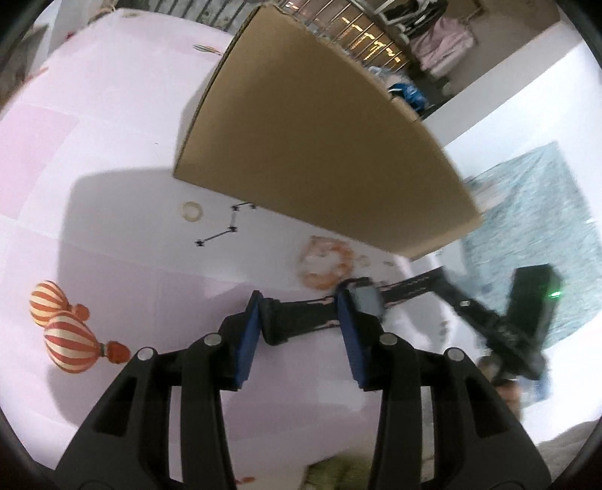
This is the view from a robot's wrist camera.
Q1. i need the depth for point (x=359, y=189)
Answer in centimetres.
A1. 15.5 cm

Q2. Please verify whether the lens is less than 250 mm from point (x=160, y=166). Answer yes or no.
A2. Yes

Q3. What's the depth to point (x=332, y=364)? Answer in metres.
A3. 0.139 m

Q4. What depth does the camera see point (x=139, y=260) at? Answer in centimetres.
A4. 9.6 cm

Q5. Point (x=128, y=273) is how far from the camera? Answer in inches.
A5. 3.5 in

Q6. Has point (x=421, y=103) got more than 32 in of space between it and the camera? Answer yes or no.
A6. Yes

